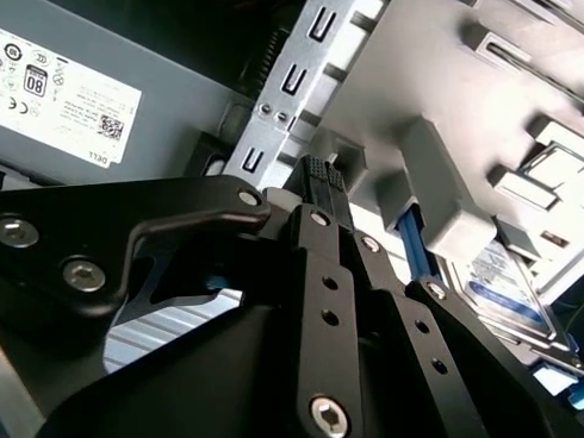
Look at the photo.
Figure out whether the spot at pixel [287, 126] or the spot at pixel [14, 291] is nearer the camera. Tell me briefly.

Looks like the spot at pixel [14, 291].

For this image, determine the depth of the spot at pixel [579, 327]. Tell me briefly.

The camera is 1.579 m from the spot at pixel [579, 327].

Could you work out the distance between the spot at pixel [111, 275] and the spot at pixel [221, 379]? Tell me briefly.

The distance is about 0.024 m.

